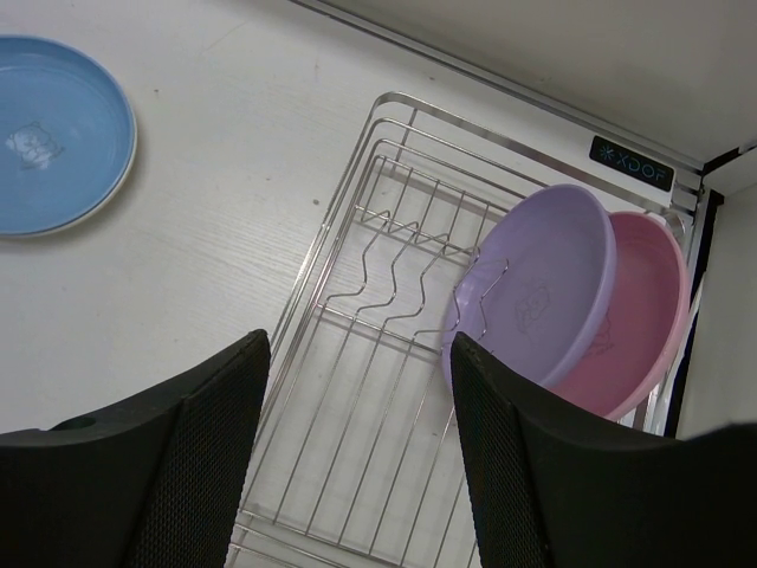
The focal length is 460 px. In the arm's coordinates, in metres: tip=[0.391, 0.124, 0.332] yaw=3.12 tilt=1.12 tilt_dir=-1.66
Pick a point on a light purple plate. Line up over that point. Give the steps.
Light purple plate: pixel (542, 272)
Spot straight below the gripper: (329, 381)
Error right in the image ≈ 0.171 m
Error up in the image ≈ 0.087 m
Image right, in the arm's axes = (cos(yaw), sin(yaw)) = (cos(3.12), sin(3.12)) = (-1.000, 0.022)
Image up, in the arm's axes = (-sin(yaw), cos(yaw)) = (-0.022, -1.000)
Move = error right × image right + error up × image up = 0.171 × (-1.000, 0.022) + 0.087 × (-0.022, -1.000) = (-0.173, -0.083) m
Target = tip + move = (0.391, 0.124) + (-0.173, -0.083) = (0.218, 0.041) m
Length of the move = √((-0.173)² + (-0.083)²) = 0.192 m
Already lined up (within 0.02 m)? 0.192 ≥ 0.02, so no
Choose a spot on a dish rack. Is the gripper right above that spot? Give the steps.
Dish rack: pixel (356, 479)
Spot straight below the gripper: (329, 381)
Error right in the image ≈ 0.028 m
Error up in the image ≈ -0.092 m
Image right, in the arm's axes = (cos(yaw), sin(yaw)) = (cos(3.12), sin(3.12)) = (-1.000, 0.022)
Image up, in the arm's axes = (-sin(yaw), cos(yaw)) = (-0.022, -1.000)
Move = error right × image right + error up × image up = 0.028 × (-1.000, 0.022) + (-0.092) × (-0.022, -1.000) = (-0.026, 0.093) m
Target = tip + move = (0.391, 0.124) + (-0.026, 0.093) = (0.365, 0.217) m
Length of the move = √((-0.026)² + 0.093²) = 0.097 m
Lined up (within 0.02 m)? 0.097 ≥ 0.02, so no
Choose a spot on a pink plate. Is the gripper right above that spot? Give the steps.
Pink plate: pixel (629, 355)
Spot straight below the gripper: (329, 381)
Error right in the image ≈ 0.211 m
Error up in the image ≈ 0.014 m
Image right, in the arm's axes = (cos(yaw), sin(yaw)) = (cos(3.12), sin(3.12)) = (-1.000, 0.022)
Image up, in the arm's axes = (-sin(yaw), cos(yaw)) = (-0.022, -1.000)
Move = error right × image right + error up × image up = 0.211 × (-1.000, 0.022) + 0.014 × (-0.022, -1.000) = (-0.211, -0.009) m
Target = tip + move = (0.391, 0.124) + (-0.211, -0.009) = (0.180, 0.115) m
Length of the move = √((-0.211)² + (-0.009)²) = 0.211 m
Lined up (within 0.02 m)? 0.211 ≥ 0.02, so no
